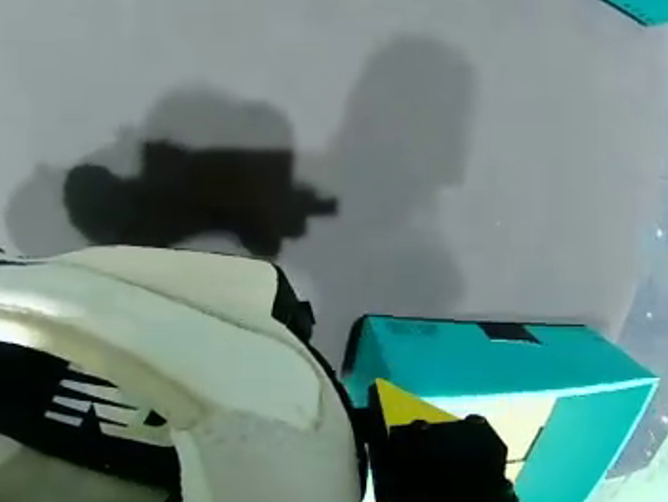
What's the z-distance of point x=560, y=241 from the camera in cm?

40 centimeters.

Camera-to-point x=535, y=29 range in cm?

33 centimeters.

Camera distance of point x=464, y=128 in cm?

35 centimeters.

